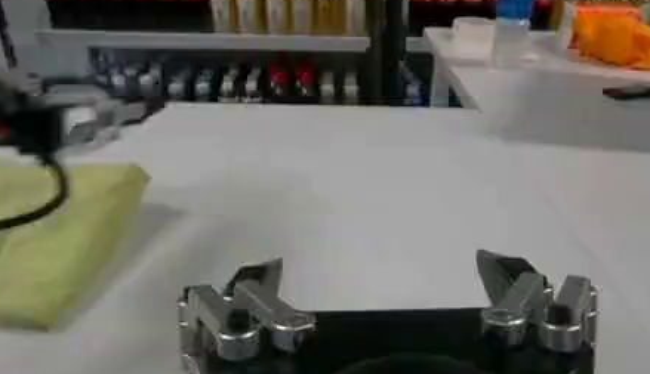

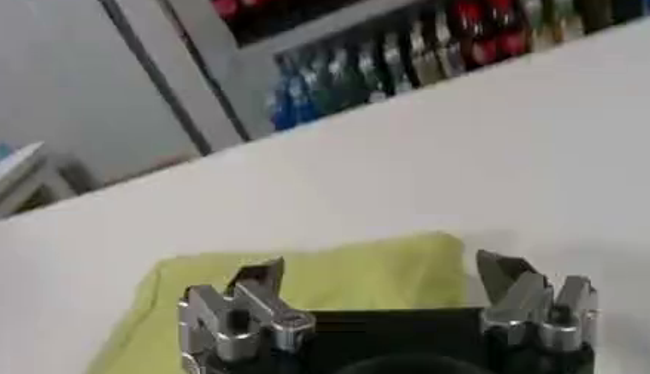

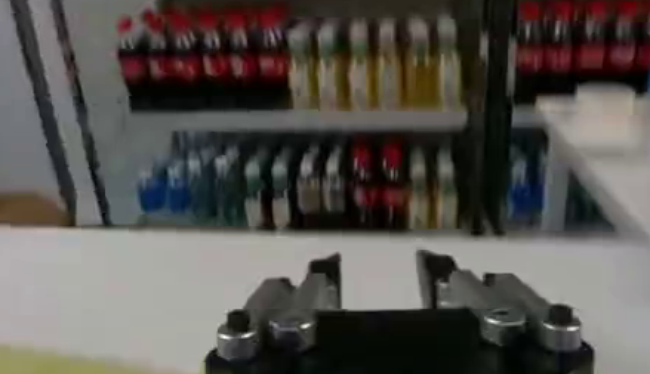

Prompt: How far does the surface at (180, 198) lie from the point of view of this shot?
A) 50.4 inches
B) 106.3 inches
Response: A) 50.4 inches

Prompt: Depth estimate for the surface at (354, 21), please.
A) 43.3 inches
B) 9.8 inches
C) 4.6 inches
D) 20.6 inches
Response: A) 43.3 inches

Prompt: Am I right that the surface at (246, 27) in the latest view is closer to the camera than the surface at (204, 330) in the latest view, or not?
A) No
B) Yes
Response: A) No

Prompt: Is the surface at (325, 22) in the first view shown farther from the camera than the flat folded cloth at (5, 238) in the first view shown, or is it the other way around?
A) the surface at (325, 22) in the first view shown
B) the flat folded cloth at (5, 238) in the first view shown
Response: A) the surface at (325, 22) in the first view shown

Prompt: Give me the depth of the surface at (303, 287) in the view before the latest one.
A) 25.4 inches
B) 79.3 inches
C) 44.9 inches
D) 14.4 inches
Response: D) 14.4 inches

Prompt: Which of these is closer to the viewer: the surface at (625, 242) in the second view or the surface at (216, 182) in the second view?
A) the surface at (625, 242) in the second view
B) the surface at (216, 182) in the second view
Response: A) the surface at (625, 242) in the second view

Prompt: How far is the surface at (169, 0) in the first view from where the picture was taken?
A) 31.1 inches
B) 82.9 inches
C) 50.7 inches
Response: C) 50.7 inches

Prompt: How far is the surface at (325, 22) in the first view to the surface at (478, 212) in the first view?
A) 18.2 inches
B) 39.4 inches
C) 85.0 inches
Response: B) 39.4 inches

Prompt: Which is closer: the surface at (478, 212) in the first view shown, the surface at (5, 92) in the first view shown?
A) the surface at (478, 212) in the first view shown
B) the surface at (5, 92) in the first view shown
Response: B) the surface at (5, 92) in the first view shown

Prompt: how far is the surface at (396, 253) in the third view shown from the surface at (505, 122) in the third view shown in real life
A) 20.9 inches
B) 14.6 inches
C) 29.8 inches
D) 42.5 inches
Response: C) 29.8 inches

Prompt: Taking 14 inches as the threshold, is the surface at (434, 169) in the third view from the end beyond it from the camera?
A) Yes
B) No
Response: A) Yes

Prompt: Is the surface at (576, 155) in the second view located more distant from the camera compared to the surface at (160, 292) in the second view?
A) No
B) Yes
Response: A) No

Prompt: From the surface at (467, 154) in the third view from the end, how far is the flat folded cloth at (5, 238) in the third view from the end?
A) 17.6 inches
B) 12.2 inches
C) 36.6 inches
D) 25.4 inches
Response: A) 17.6 inches

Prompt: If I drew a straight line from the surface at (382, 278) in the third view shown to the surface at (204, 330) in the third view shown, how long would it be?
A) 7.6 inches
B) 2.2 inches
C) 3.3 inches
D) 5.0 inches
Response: D) 5.0 inches

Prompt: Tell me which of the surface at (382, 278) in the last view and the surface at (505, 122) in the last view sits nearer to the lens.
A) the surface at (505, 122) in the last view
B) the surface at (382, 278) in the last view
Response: B) the surface at (382, 278) in the last view

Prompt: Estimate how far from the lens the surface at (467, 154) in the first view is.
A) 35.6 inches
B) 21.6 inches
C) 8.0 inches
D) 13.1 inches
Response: B) 21.6 inches

